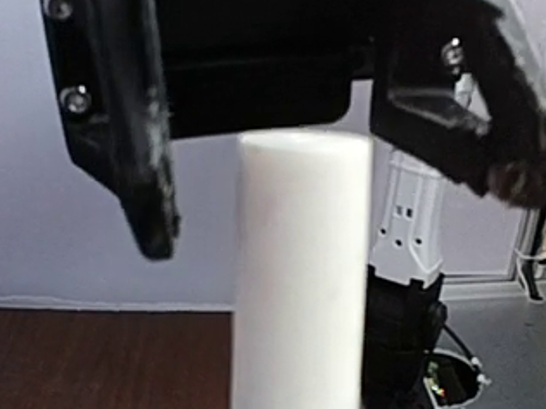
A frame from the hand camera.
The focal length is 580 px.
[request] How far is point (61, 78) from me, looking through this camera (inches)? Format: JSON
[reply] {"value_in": 4.7}
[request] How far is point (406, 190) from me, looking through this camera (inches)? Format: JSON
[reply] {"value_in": 19.6}
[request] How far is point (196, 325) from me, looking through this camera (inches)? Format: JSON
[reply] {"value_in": 27.7}
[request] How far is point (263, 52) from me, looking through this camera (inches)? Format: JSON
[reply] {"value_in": 5.5}
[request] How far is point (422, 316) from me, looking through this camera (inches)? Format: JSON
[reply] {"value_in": 20.3}
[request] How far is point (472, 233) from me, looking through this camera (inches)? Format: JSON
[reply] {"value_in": 30.9}
